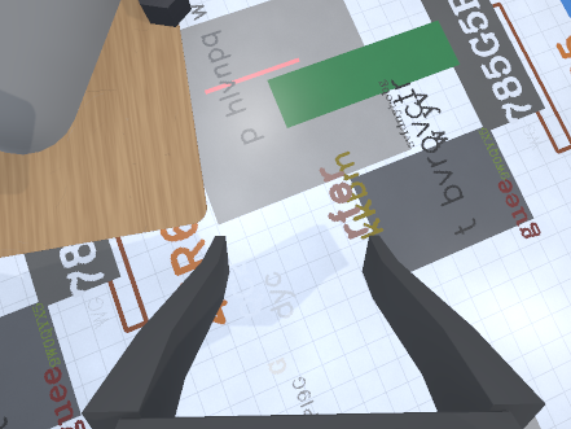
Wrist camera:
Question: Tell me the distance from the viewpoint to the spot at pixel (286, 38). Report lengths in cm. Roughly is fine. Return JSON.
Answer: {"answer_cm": 17}

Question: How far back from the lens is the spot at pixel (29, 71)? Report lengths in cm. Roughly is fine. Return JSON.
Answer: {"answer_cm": 12}

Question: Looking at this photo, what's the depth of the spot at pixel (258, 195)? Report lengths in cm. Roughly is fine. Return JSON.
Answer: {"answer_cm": 15}

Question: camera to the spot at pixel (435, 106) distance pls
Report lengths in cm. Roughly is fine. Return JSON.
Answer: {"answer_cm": 17}

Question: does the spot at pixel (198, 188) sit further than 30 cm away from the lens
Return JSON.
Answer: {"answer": false}

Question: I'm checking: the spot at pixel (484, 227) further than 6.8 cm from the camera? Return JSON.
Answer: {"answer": true}

